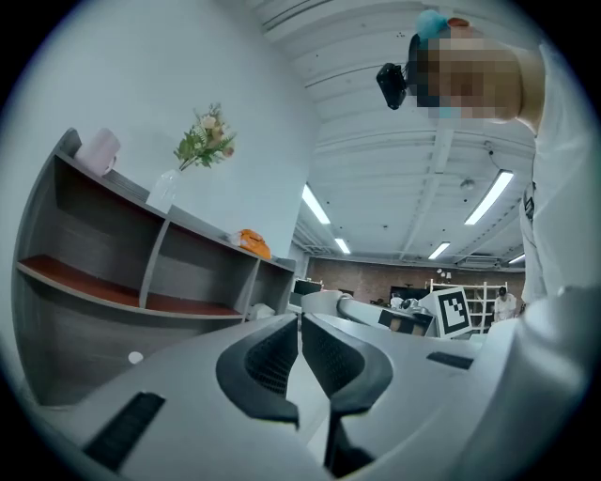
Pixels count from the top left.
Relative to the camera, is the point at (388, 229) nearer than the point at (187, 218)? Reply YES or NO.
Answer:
NO
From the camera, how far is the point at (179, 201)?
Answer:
0.353 m
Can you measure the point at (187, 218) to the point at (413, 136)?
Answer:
1.899 m
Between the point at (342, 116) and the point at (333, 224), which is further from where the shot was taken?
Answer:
the point at (333, 224)
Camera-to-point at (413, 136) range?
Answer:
1.003 m
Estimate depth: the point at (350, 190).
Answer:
2.089 m
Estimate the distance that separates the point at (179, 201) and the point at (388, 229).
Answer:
3.416 m
